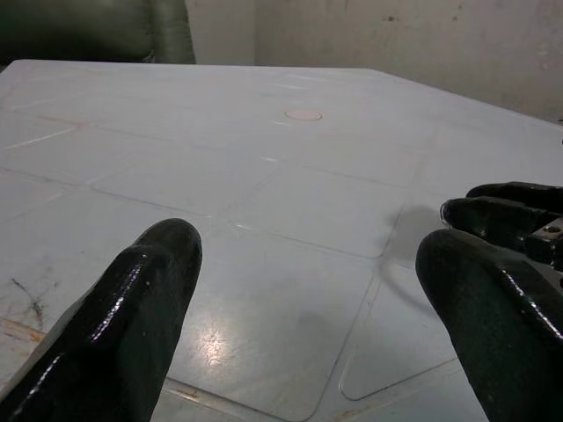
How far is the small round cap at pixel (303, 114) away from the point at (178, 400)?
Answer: 0.410m
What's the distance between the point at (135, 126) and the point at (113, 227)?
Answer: 0.203m
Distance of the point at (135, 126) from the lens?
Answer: 0.397m
